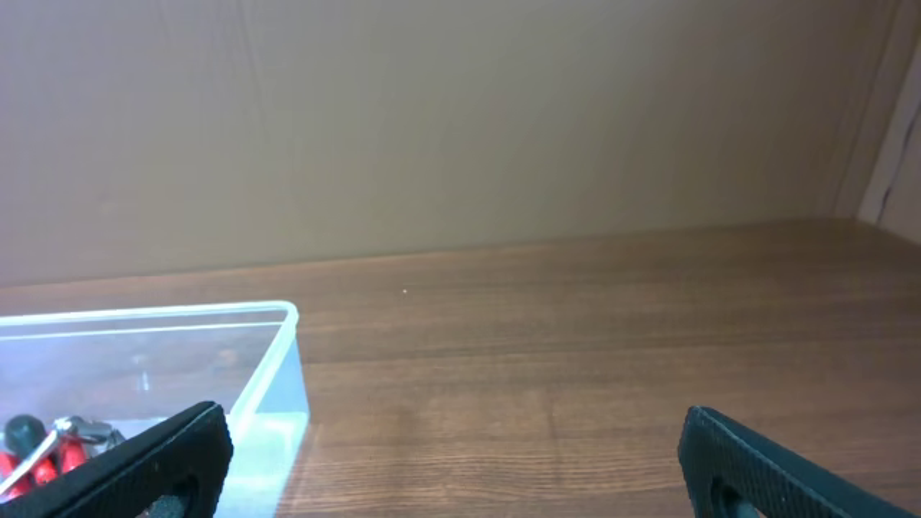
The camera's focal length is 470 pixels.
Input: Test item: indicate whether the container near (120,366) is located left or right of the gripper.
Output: left
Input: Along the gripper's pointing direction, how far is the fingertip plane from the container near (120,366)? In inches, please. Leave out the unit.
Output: 8.5
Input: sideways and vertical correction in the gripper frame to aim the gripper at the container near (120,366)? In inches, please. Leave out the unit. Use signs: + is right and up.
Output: [-10.3, -6.0]
